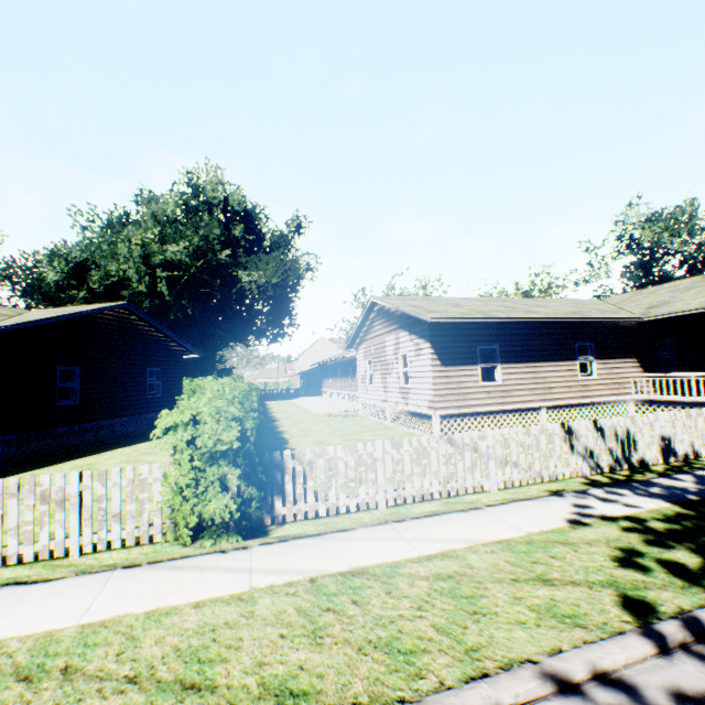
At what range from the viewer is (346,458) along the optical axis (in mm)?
6656

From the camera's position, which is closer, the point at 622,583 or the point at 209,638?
the point at 209,638

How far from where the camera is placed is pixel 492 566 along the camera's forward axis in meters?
4.42

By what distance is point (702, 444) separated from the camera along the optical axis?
915 centimetres

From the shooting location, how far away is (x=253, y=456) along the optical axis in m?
5.86

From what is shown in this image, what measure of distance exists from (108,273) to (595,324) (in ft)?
134

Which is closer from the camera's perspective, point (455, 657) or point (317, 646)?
point (455, 657)

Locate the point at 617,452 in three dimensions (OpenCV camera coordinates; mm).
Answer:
(6294, 2369, 8375)

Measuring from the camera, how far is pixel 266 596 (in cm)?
404

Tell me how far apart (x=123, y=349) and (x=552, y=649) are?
19886 mm

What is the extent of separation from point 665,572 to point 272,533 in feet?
17.5

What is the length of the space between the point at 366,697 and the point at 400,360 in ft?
46.5

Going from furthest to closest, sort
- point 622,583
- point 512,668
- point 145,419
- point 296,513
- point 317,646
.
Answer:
point 145,419 > point 296,513 > point 622,583 > point 317,646 > point 512,668

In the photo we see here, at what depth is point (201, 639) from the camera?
11.2 feet

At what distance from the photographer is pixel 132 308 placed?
17.7 meters

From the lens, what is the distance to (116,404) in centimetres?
1703

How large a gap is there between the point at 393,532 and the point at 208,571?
2.69m

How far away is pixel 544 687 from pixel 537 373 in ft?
45.2

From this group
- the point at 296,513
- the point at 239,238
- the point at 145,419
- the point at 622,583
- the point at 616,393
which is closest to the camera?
the point at 622,583

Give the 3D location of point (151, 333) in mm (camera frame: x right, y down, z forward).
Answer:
(-11201, -1074, 19641)

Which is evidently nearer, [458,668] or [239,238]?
[458,668]

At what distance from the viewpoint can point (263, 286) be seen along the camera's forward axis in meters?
41.7

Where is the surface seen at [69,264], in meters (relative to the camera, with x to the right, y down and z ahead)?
(-26.53, -8.22, 33.09)
